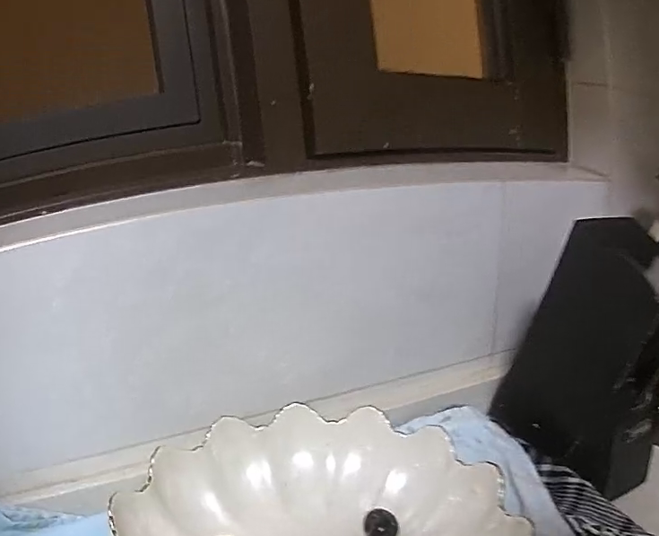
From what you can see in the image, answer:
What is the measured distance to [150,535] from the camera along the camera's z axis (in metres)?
0.338

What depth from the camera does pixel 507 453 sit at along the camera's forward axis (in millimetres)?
456

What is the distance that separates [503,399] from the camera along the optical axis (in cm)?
53.6

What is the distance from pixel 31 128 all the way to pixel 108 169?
3.39 inches

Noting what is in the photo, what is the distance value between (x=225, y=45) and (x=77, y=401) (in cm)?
34.5

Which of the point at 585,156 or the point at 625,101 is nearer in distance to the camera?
the point at 625,101

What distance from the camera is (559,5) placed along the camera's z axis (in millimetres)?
584

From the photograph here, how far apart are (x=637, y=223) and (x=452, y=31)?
0.874ft

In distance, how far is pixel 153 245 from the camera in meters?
0.386

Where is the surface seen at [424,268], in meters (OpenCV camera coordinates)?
(0.087, -0.002, 0.502)

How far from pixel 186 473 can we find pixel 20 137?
13.49 inches

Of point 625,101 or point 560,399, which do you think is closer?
point 560,399

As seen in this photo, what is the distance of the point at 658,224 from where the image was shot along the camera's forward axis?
0.531 meters

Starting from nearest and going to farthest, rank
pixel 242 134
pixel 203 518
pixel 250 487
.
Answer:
pixel 203 518 → pixel 250 487 → pixel 242 134

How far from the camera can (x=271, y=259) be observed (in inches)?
16.99

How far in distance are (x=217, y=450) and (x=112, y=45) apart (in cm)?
38.8

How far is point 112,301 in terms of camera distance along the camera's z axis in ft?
1.247

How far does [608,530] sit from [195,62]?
55.9 centimetres

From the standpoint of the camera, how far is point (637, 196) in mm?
606

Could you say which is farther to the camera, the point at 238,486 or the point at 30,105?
the point at 30,105

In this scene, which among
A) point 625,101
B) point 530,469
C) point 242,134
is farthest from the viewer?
point 625,101

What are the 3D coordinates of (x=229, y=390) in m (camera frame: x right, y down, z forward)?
(-0.082, 0.101, 0.444)

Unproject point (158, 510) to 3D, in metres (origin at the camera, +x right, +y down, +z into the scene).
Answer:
(-0.122, 0.175, 0.357)
